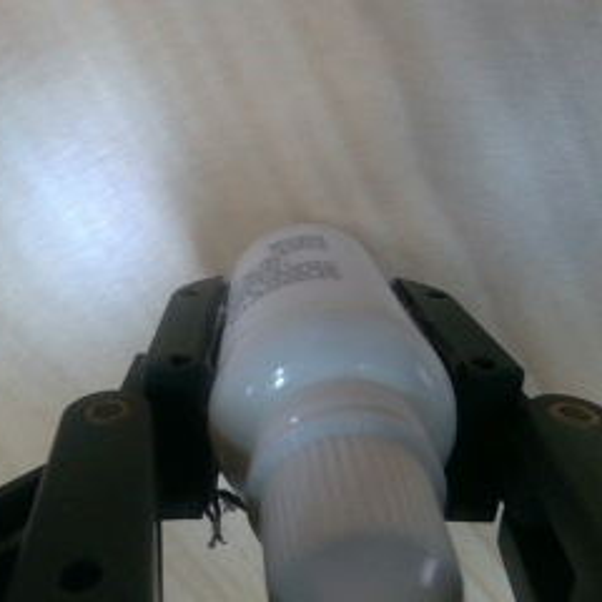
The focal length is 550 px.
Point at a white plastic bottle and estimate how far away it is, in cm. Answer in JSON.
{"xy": [332, 407], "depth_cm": 6.3}
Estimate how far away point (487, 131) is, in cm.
11.0
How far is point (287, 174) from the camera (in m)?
0.112
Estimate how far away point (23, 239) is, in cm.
11.6
